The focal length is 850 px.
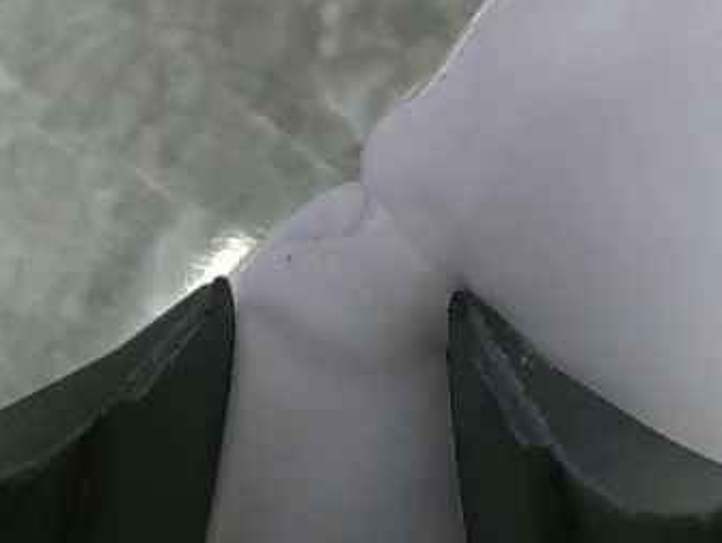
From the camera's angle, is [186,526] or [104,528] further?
[186,526]

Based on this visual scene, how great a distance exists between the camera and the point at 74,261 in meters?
0.26

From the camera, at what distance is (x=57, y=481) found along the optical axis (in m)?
0.07

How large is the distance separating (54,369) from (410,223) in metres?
0.16

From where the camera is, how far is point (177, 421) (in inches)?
4.41

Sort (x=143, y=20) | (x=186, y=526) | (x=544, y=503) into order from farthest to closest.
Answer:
(x=143, y=20) > (x=186, y=526) > (x=544, y=503)

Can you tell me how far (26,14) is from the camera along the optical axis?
26.1 cm

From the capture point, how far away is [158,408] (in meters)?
0.10

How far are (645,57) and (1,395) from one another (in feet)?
0.71

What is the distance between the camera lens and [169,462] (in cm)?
10.8

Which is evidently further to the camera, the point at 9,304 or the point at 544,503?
the point at 9,304

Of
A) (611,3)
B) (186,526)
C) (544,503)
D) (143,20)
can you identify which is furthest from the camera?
(143,20)

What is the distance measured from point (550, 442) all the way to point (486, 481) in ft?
0.09

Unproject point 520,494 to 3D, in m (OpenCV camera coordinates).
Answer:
(0.015, 0.021, 0.083)

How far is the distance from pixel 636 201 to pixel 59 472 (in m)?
0.10

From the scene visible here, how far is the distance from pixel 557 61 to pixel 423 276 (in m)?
0.04

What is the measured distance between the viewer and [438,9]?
26.2cm

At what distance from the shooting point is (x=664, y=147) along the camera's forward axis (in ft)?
0.45

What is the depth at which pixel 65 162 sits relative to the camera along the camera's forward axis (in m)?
0.26

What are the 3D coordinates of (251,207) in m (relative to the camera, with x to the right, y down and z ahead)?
(-0.034, -0.020, 0.264)

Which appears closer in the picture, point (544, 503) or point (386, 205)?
point (544, 503)

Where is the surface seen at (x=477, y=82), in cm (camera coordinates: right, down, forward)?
(2.0, -3.3, 14.5)

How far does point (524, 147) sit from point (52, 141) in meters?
0.17
